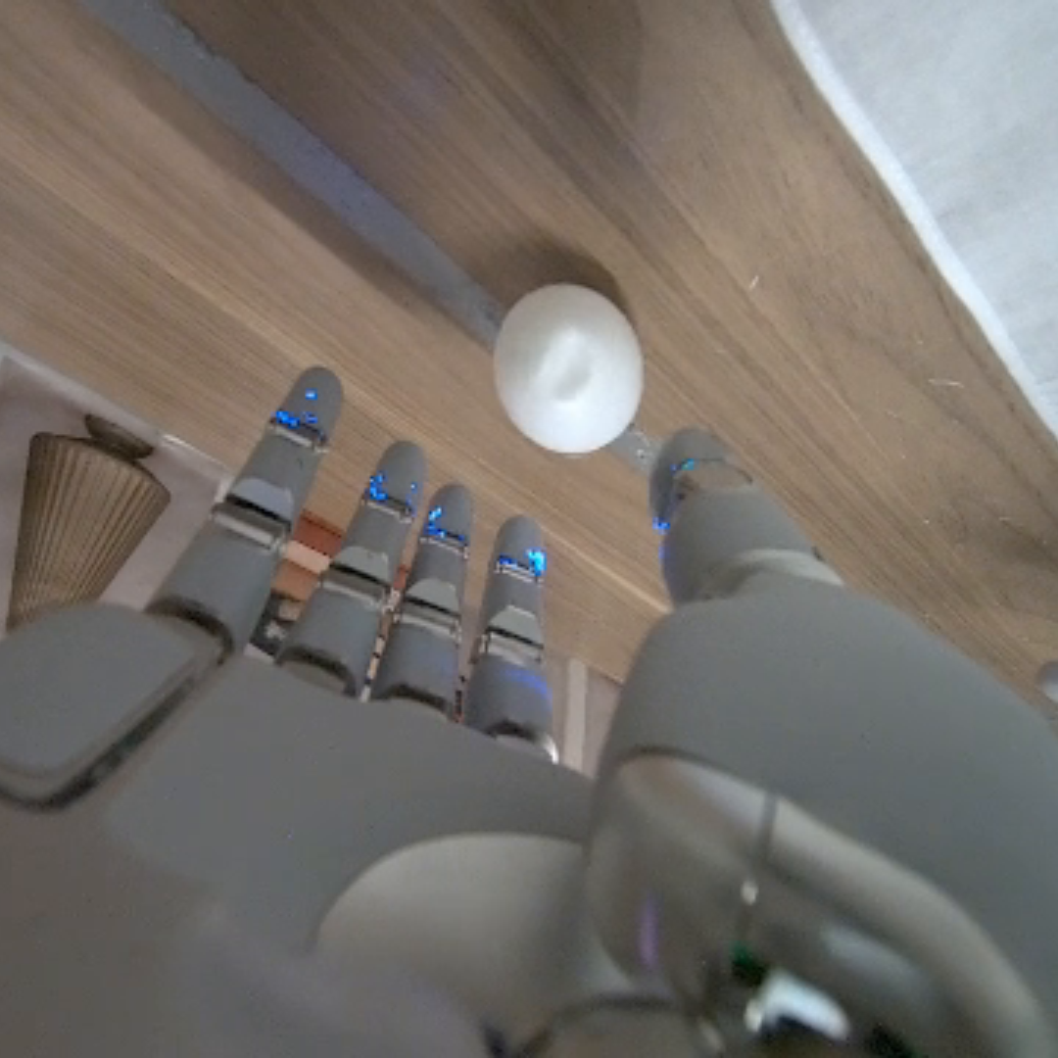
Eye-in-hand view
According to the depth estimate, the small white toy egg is 18.3 cm from the camera.
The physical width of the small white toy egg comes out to 4.3 cm.
